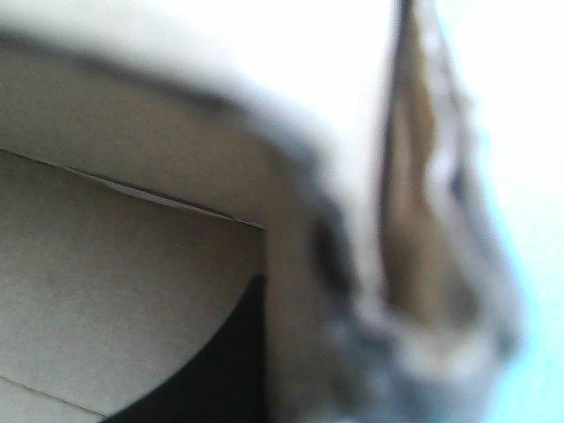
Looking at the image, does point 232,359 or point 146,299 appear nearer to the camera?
point 232,359

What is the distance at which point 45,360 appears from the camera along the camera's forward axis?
19.1cm

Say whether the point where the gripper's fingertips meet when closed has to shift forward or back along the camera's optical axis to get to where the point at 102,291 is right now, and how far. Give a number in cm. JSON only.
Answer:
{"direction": "forward", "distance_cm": 8.5}

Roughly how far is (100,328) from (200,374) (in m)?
0.147

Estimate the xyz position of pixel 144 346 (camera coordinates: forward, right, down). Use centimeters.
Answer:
(19.5, -6.0, 6.9)

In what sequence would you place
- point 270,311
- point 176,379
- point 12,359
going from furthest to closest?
point 12,359, point 270,311, point 176,379

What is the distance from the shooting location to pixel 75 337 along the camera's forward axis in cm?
19.6

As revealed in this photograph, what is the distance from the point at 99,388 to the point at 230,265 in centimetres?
7.6

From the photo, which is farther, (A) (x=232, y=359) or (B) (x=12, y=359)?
(B) (x=12, y=359)

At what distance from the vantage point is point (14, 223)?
0.736 ft

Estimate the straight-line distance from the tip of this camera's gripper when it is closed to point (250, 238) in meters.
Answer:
0.103

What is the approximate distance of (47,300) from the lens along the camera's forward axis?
0.204 m

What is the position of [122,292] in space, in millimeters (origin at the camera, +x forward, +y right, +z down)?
(207, -75, 48)

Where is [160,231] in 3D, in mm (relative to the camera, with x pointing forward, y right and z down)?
(225, -62, 21)

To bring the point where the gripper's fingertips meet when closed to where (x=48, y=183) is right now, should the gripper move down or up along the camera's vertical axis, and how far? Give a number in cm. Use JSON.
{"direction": "up", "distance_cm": 3.6}

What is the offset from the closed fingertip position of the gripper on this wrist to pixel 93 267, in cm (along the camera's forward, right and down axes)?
(9.1, -9.2, 0.5)

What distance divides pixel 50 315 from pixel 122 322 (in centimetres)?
3.3

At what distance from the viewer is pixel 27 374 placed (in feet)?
0.616

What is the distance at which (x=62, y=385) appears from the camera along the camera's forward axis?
0.610ft

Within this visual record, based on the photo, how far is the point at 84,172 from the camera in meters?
0.242

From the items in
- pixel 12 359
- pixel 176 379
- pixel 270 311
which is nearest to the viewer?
pixel 176 379

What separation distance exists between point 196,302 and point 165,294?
0.016m

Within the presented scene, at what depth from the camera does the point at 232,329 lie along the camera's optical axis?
8.9cm

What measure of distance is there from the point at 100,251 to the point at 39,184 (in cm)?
5.6

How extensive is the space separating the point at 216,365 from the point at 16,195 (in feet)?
0.674

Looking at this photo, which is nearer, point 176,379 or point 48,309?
point 176,379

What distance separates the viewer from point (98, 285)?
20.8 centimetres
